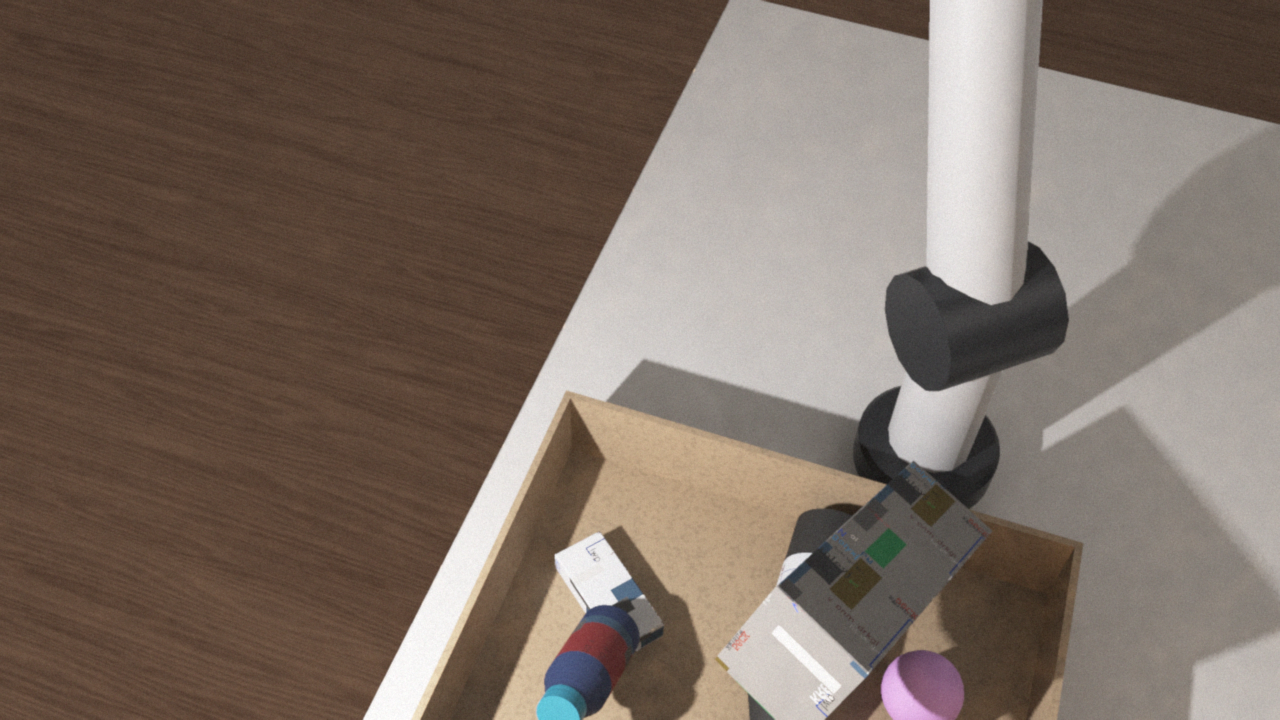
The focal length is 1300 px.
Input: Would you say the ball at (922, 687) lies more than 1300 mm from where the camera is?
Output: No.
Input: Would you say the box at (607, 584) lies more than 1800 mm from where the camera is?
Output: No.
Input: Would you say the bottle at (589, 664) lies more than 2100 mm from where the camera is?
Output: No.
